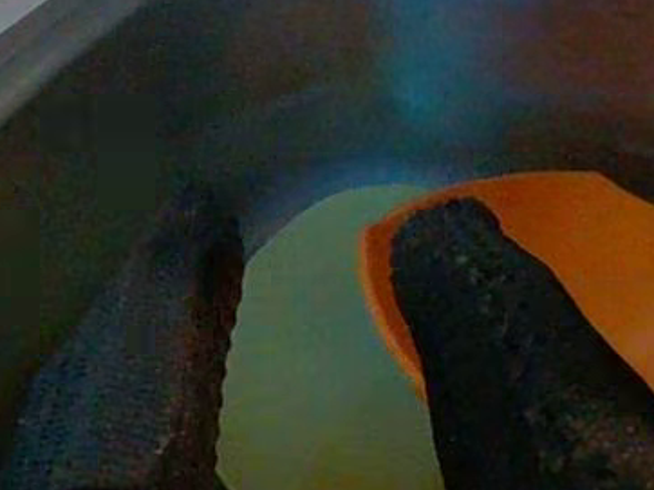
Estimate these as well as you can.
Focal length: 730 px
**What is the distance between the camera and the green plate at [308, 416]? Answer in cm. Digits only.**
31.8

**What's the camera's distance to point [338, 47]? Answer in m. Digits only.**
0.360

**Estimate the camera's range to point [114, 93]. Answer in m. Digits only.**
0.289

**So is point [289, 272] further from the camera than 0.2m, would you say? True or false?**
true

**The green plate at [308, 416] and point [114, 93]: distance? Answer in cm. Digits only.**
16.0

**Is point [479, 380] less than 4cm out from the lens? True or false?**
false

